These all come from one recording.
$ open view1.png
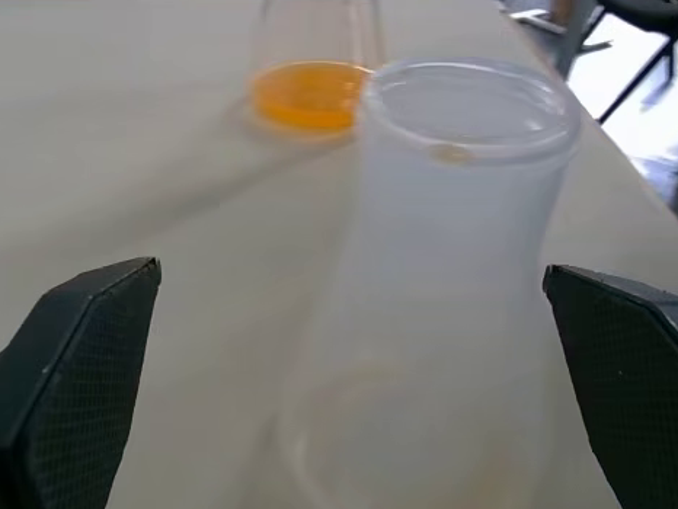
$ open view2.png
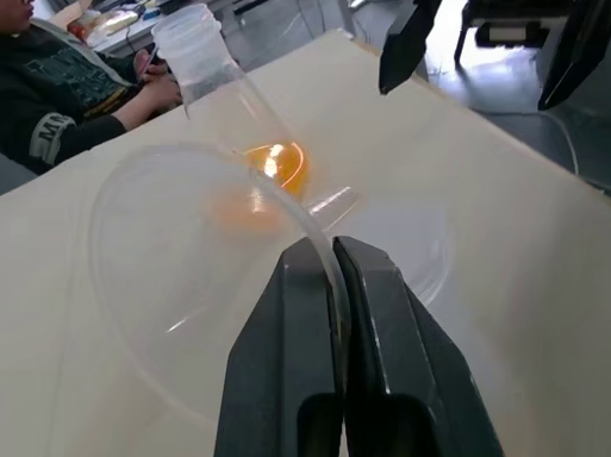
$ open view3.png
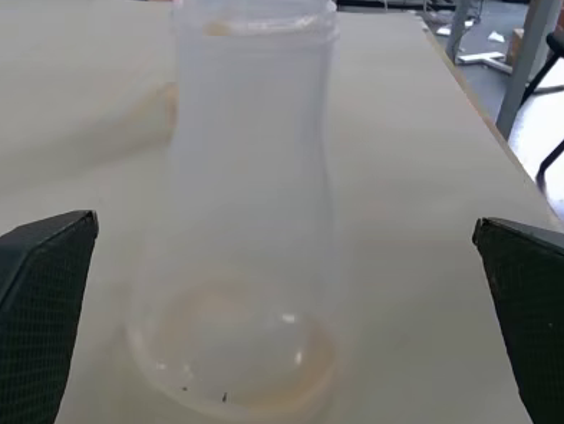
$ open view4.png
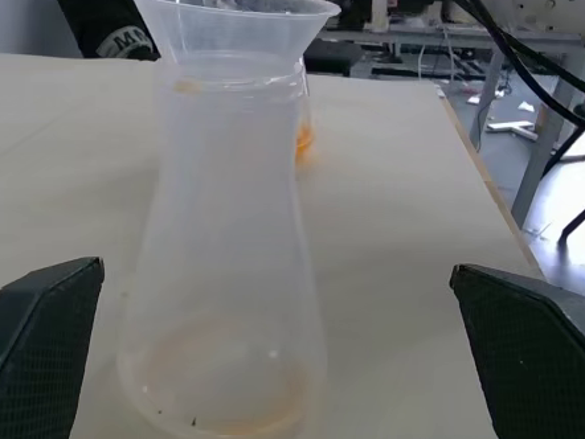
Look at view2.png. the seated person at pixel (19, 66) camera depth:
87.1 cm
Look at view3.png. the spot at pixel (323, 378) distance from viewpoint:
20.2 cm
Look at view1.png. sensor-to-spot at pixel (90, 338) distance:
6.9 cm
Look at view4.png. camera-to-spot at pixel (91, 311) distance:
9.0 cm
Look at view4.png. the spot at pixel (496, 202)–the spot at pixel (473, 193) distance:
1.8 cm
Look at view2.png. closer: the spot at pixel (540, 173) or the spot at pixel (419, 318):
the spot at pixel (419, 318)
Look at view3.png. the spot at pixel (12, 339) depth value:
6.4 cm
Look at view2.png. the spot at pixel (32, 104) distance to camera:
83.5 cm
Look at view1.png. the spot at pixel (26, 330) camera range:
6.7 cm
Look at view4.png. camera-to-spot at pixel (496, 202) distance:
39.8 cm
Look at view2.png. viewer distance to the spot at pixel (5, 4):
86.1 cm
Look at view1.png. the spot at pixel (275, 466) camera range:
18.5 cm
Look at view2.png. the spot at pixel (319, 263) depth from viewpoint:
7.8 cm
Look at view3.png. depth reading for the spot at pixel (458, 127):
42.5 cm
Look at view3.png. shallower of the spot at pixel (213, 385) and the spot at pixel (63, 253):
the spot at pixel (63, 253)
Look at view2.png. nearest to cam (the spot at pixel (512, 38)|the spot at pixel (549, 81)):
the spot at pixel (549, 81)
